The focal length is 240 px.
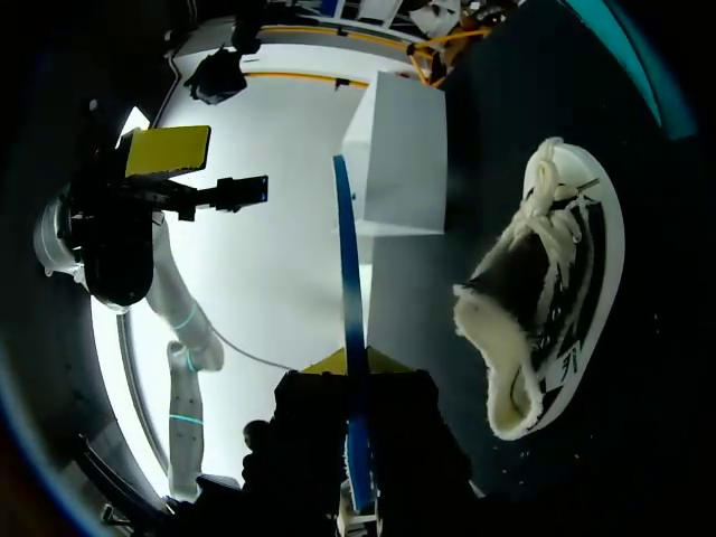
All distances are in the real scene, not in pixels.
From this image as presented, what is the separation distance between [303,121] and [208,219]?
1038 millimetres

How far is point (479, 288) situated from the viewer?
126 millimetres

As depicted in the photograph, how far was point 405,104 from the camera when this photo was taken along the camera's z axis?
336 mm

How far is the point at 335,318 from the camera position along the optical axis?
1648 millimetres

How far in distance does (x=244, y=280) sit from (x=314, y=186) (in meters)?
0.824

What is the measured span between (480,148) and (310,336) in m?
1.577

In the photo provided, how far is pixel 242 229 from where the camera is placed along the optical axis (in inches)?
58.46

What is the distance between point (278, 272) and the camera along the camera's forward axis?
154.9 centimetres

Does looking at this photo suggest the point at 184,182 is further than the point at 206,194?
Yes

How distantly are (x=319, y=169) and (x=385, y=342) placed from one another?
1408 mm

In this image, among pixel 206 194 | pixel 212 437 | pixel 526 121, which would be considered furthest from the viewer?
pixel 212 437

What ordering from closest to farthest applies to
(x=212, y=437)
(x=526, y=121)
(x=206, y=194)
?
(x=206, y=194)
(x=526, y=121)
(x=212, y=437)

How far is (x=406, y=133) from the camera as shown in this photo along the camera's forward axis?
1.121 ft

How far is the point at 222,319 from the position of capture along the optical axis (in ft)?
4.756

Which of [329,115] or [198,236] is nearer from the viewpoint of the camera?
[198,236]

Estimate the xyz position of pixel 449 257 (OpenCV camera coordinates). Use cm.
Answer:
(14.3, -1.2, 35.6)

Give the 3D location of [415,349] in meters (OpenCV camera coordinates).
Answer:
(0.110, 0.163, 0.432)

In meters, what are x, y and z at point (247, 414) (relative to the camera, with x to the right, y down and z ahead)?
(-0.886, 1.189, 1.465)

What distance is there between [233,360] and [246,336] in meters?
0.229

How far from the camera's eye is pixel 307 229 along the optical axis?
1594 millimetres

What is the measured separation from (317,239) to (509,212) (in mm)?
1460

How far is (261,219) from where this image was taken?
1516mm
